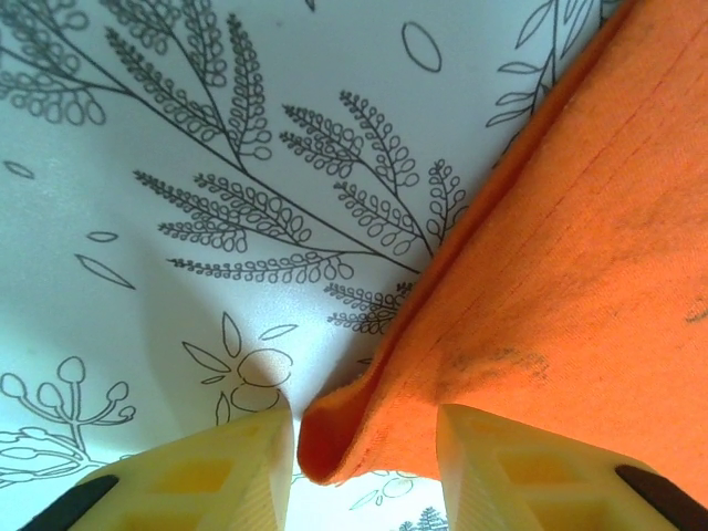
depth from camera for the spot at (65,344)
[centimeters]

7.0 centimeters

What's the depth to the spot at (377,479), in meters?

0.114 meters

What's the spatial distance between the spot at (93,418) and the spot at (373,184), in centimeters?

6.7 centimeters

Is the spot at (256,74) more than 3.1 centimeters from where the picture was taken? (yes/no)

yes

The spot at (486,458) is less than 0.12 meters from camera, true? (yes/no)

yes

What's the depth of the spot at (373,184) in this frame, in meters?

0.068 meters

